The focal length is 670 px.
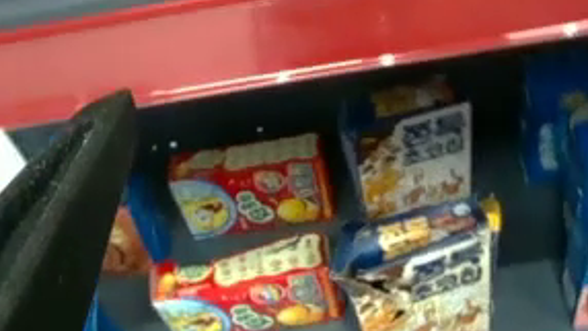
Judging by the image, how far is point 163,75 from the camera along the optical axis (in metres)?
0.27

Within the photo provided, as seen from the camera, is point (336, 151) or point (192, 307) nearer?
point (192, 307)

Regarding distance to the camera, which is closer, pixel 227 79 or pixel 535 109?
pixel 227 79

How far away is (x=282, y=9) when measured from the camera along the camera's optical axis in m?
0.26

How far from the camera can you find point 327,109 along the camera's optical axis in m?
0.70

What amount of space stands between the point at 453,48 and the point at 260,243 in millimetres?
455

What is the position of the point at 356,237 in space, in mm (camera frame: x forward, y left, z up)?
(487, -46, -51)

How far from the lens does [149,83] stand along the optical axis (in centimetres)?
27.7

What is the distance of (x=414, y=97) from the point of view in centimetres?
56.3

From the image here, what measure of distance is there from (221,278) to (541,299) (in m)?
0.28

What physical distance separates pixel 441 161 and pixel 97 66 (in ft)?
1.27

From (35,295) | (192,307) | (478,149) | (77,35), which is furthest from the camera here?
(478,149)

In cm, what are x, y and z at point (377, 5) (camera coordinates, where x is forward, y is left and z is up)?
(25.7, -3.2, 6.1)

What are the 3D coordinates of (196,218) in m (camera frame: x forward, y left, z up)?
(0.689, 0.094, -0.053)

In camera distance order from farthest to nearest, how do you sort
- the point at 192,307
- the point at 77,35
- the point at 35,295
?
the point at 192,307 > the point at 77,35 > the point at 35,295

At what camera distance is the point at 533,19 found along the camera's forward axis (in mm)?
256

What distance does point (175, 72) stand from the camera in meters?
0.27

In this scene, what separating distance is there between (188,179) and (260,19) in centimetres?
40.2

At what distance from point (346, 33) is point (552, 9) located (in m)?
0.08

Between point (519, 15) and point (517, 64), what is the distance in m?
0.43

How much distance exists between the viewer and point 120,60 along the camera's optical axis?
0.27 metres

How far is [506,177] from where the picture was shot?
0.67m

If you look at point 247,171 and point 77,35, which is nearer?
point 77,35
